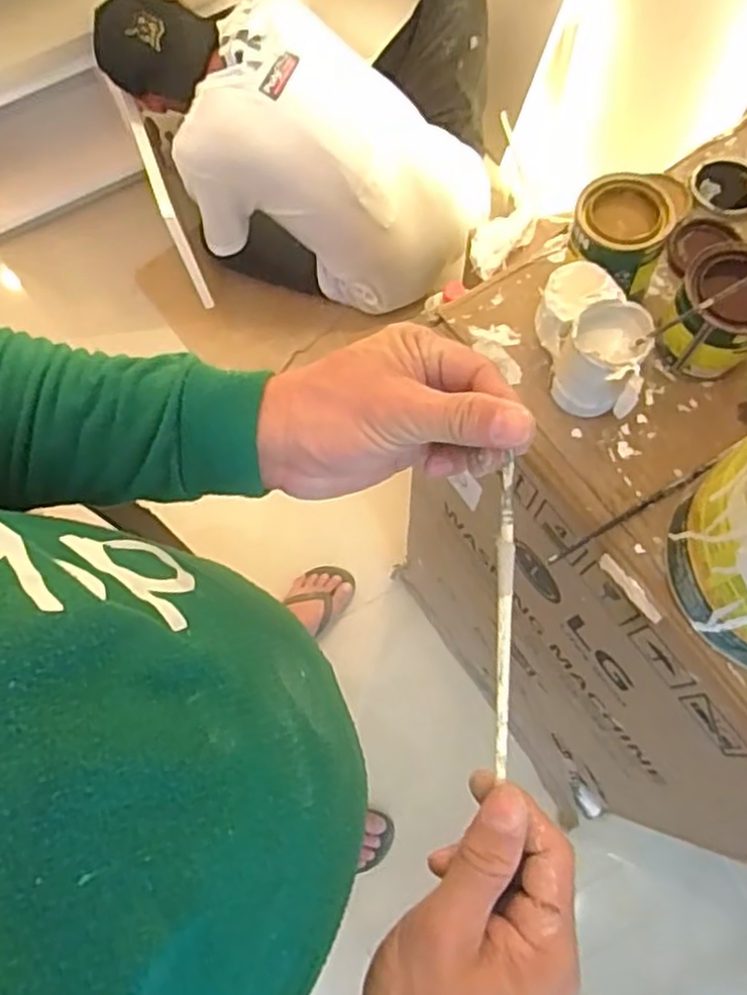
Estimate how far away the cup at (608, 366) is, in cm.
52.2
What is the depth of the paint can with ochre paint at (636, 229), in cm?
55.4
